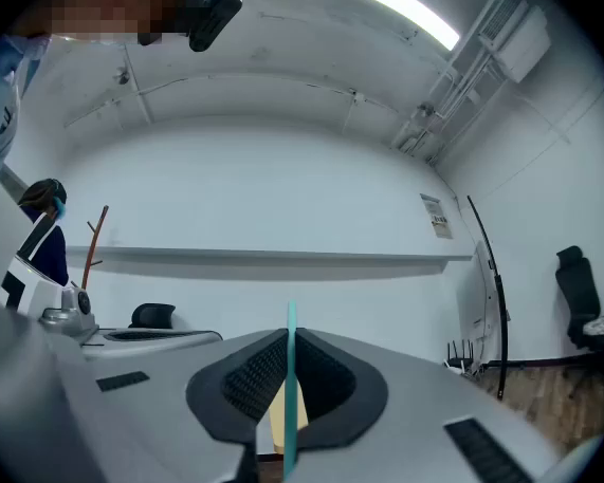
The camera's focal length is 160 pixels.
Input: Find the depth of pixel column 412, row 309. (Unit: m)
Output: 1.2 m
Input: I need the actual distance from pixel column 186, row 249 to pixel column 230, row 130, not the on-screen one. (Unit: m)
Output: 1.3 m
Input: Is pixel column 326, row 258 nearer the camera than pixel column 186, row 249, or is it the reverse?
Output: pixel column 186, row 249
